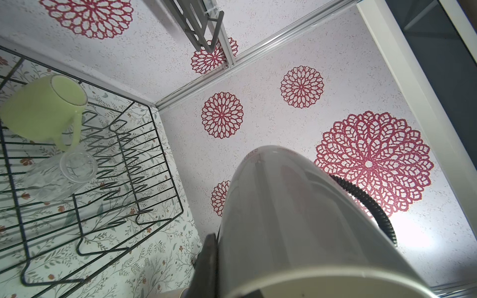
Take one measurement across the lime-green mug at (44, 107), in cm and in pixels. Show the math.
Actual span ≈ 11.0 cm
Edge pixels: (34, 141), (55, 74)
Span in pixels = √((55 − 34)² + (141 − 74)²) = 70 px
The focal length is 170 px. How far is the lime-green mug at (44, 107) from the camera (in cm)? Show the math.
Depth = focal length × actual span / span in pixels = 170 × 11.0 / 70 = 26.7 cm
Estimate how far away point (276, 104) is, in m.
0.71
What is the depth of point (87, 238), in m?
0.34
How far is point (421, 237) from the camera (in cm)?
59.3
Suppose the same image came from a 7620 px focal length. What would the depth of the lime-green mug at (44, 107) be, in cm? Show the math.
Depth = focal length × actual span / span in pixels = 7620 × 11.0 / 70 = 1197.4 cm
